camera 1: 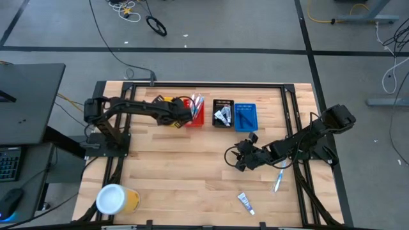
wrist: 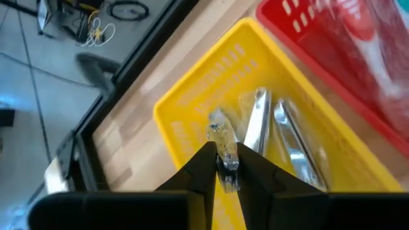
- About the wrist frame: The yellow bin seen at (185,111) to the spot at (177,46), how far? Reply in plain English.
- My estimate is 103 millimetres.
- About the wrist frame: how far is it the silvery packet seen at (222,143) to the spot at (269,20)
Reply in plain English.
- Looks like 99 millimetres.
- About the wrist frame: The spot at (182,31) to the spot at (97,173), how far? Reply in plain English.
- It comes to 242 millimetres.
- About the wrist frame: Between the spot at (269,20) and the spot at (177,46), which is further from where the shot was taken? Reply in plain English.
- The spot at (177,46) is farther.
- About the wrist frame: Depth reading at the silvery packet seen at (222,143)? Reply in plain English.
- The depth is 101 millimetres.
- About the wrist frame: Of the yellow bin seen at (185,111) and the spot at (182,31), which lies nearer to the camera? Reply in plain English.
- It's the yellow bin seen at (185,111).
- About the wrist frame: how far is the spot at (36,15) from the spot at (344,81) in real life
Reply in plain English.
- Estimated: 3023 millimetres.
